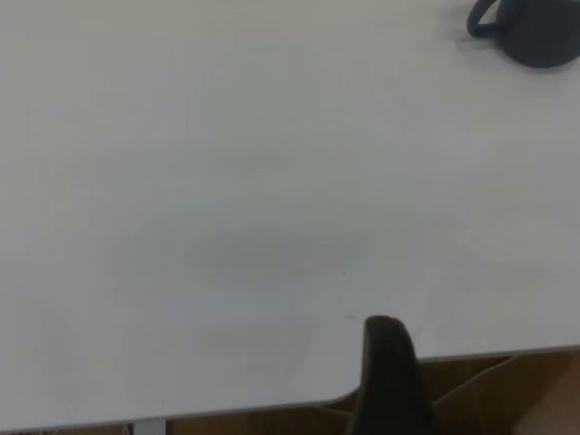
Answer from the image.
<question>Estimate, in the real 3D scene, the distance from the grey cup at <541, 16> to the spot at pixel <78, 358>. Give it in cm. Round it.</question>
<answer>Close to 47cm.</answer>
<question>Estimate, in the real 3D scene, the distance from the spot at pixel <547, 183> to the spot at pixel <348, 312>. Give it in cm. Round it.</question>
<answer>Close to 21cm.</answer>
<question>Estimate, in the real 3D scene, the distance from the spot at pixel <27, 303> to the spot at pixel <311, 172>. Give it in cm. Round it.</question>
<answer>Close to 25cm.</answer>
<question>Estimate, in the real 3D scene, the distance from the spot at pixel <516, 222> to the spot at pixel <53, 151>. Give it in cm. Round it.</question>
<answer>Close to 40cm.</answer>
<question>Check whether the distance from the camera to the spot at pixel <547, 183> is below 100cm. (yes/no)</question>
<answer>Yes.</answer>
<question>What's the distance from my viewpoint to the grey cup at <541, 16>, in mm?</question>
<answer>About 528mm.</answer>
